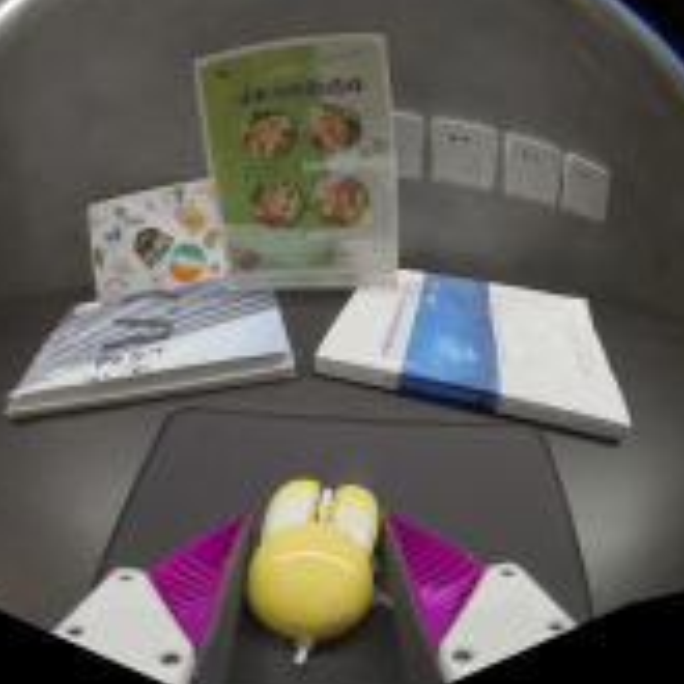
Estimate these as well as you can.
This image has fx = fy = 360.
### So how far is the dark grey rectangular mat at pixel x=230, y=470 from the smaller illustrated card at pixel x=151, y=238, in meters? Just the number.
0.374

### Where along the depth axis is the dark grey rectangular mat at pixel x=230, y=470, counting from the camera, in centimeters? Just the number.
22.0

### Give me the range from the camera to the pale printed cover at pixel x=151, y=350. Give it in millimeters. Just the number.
324

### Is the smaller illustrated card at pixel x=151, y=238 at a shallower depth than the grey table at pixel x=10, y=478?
No

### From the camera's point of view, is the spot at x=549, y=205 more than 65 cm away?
No

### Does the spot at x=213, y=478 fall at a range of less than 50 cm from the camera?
Yes

